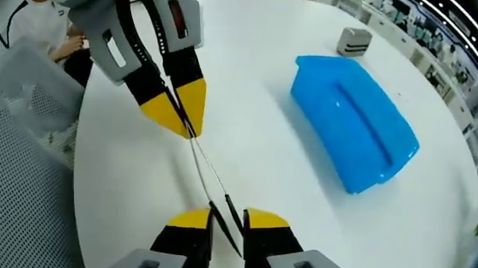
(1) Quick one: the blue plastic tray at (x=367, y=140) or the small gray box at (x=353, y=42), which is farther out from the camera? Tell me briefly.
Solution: Farther: the small gray box
